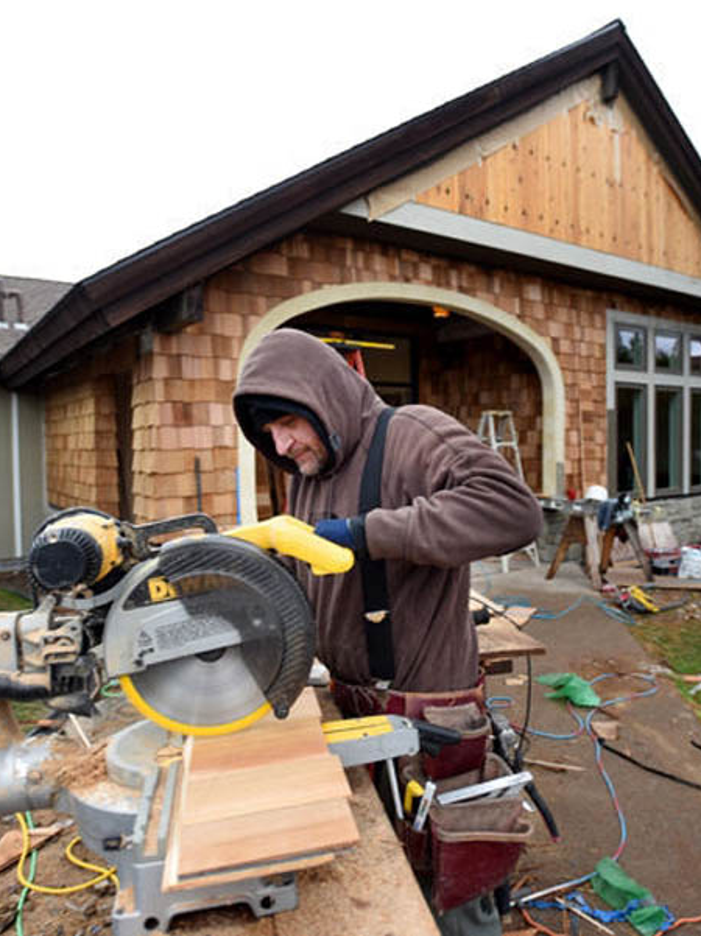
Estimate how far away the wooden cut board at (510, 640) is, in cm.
277.3
